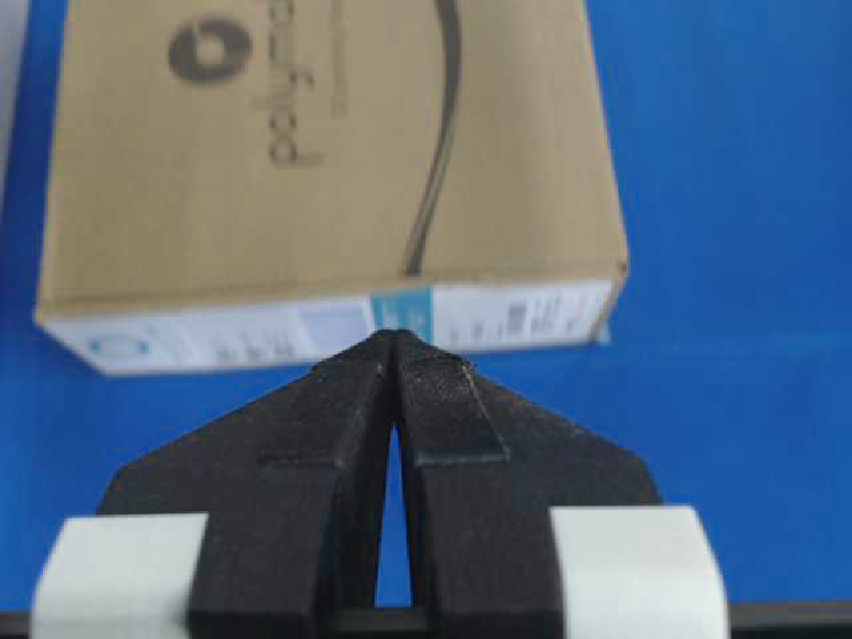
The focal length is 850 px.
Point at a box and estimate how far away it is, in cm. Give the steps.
Position in the image: (334, 148)
Edges: (49, 187), (615, 187)
Apparent size = 615 - 49 = 566 px
Physical size ≈ 19.6 cm
Distance = focal length · physical size / apparent size = 850 · 19.6 / 566 = 29.4 cm
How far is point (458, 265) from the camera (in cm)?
28.4
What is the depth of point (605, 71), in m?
0.373
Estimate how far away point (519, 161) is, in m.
0.293
